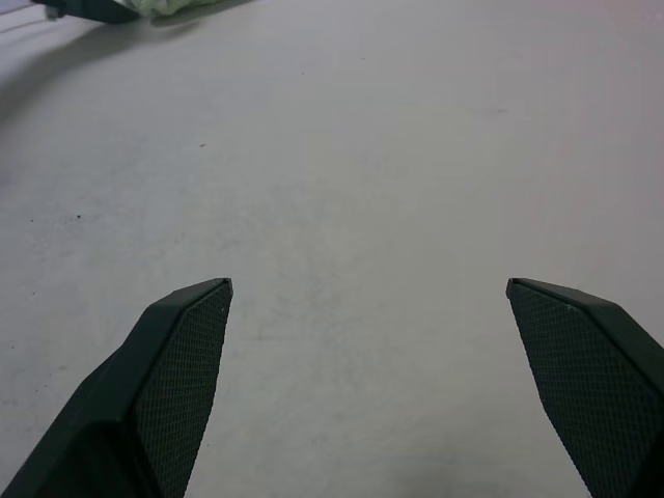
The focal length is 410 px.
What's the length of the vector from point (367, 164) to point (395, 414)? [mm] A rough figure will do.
Approximately 155 mm
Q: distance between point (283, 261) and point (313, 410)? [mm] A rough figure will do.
Approximately 78 mm
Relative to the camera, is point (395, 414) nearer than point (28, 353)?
Yes
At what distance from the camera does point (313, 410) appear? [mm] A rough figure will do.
Approximately 159 mm
